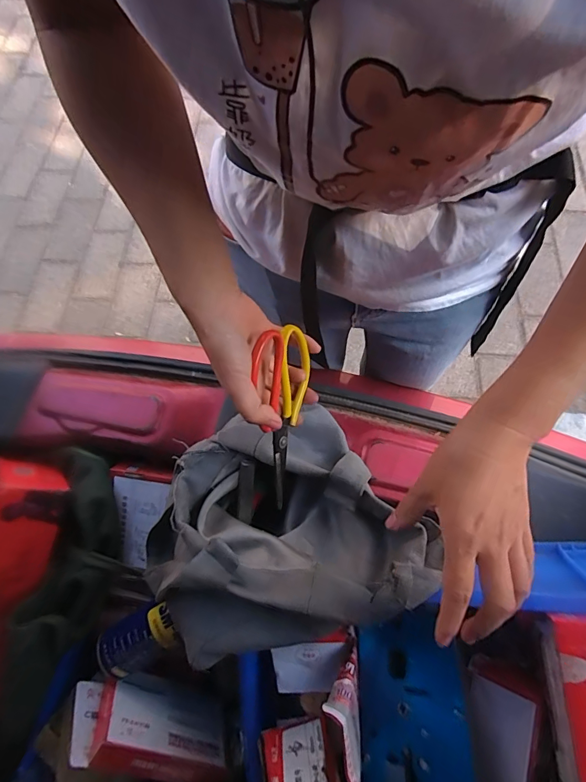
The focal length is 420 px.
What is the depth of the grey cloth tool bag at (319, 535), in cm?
42.0
